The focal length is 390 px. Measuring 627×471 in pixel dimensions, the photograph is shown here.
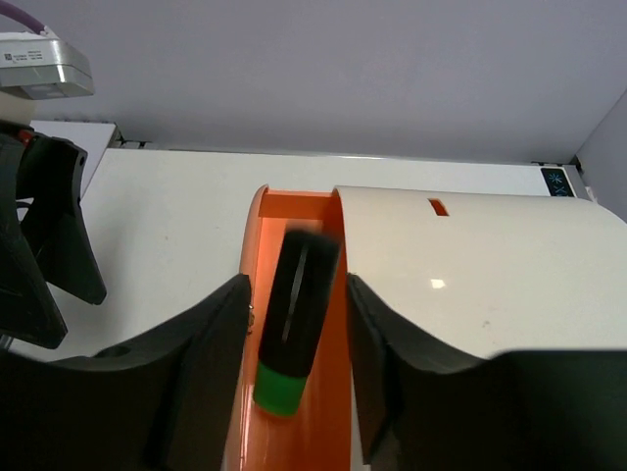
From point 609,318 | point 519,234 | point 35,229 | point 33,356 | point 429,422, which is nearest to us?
point 429,422

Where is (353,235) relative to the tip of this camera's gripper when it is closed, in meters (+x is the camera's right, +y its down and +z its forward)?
(0.026, -0.020, 0.045)

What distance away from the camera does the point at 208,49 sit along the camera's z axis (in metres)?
0.50

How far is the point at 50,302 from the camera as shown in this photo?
0.746ft

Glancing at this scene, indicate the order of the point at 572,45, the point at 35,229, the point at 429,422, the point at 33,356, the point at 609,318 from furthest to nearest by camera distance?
1. the point at 572,45
2. the point at 33,356
3. the point at 35,229
4. the point at 609,318
5. the point at 429,422

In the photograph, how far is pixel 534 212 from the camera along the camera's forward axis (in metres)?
0.22

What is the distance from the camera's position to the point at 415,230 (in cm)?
20.0

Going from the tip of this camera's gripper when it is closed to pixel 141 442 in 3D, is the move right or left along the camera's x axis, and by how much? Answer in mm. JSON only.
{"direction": "left", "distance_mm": 22}

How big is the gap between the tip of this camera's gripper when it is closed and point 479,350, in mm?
85

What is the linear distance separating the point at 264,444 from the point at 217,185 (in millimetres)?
426

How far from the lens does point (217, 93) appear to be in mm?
551

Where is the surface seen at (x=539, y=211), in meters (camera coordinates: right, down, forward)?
(0.131, -0.017, 0.220)

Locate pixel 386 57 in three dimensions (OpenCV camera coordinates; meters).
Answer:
(0.095, -0.239, 0.497)

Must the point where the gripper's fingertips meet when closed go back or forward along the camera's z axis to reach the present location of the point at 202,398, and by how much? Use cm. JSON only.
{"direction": "back", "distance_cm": 6.0}

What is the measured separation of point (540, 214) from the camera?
0.22 m

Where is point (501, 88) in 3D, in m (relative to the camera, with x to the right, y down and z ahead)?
(0.261, -0.212, 0.530)

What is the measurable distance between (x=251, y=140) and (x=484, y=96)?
355 mm

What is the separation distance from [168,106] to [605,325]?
0.58 metres

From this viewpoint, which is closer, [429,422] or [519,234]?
[429,422]

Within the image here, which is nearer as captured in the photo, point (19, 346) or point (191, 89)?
point (19, 346)

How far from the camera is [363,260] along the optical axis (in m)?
0.19

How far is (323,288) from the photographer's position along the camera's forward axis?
155mm

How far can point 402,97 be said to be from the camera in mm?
546

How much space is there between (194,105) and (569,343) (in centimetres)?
55.4

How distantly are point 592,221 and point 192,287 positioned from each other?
1.282 ft

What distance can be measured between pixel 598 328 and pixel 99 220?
533 millimetres

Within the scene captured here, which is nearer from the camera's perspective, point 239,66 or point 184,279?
point 184,279
